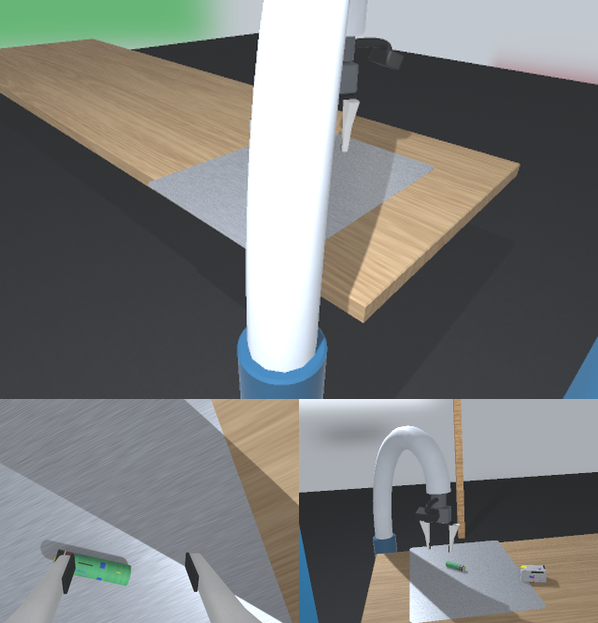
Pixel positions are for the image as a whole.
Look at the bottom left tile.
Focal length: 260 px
(1) Kindly provide the distance between the point at (130, 503) and the battery at pixel (99, 568).
Solution: Somewhere around 0.061 m.
(2) For this image, determine the depth of the point at (130, 503).
Solution: Somewhere near 0.216 m.
(3) Is the point at (165, 601) further away from the camera than the battery at pixel (99, 568)? Write 1 for yes and 0 for no.
Solution: 1
(4) Give me the depth of the point at (220, 497).
Solution: Looks like 0.224 m.
(5) Please report the distance between the lens and the point at (70, 432).
Solution: About 0.191 m.
(6) What's the distance to the point at (42, 483) from the camera position?
Solution: That's 0.202 m.
